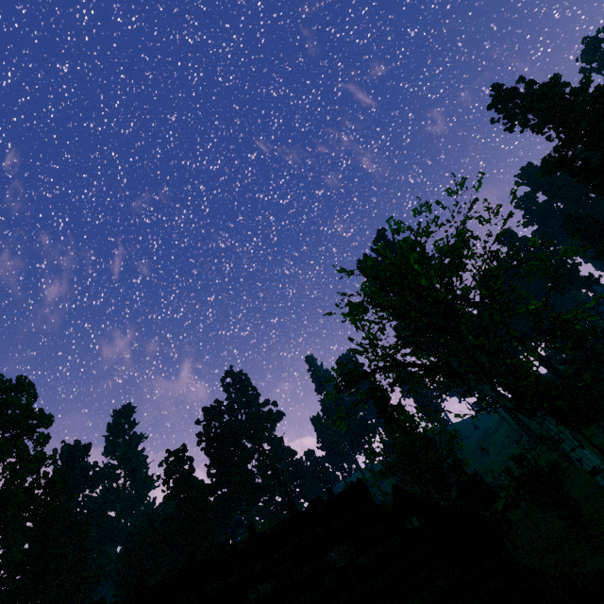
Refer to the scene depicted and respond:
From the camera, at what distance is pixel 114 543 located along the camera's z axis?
75.0 meters

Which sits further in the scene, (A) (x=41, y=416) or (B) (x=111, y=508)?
(B) (x=111, y=508)

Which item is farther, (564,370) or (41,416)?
(564,370)

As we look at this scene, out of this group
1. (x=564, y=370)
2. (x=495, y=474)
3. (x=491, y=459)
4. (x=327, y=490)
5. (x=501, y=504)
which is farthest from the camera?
(x=491, y=459)

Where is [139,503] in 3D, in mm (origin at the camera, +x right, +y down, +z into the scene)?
(-42788, 52958, 79375)

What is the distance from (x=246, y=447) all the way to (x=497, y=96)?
94.0m

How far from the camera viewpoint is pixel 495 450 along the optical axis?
79.4 m

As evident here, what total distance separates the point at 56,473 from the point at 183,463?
22034 mm

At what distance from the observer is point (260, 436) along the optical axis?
72.4m

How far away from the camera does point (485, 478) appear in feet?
206

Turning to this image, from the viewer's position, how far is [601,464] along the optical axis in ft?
32.5

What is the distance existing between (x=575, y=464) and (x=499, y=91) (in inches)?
2615

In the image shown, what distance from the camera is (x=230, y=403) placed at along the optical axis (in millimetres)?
78938

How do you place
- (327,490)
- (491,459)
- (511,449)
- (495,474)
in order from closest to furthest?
(327,490)
(495,474)
(511,449)
(491,459)

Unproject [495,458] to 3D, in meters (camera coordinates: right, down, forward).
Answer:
(48.73, 39.24, 75.88)

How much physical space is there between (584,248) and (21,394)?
84682 mm

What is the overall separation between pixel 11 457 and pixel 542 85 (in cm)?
11001

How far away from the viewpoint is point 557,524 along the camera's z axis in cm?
2959

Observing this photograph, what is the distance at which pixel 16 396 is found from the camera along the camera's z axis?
55.6 m

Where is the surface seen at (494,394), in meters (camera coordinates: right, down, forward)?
(7.79, 3.75, 12.19)

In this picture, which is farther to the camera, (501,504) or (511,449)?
(511,449)

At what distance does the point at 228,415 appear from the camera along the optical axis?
71.8 m

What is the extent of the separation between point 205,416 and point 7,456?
3387 cm
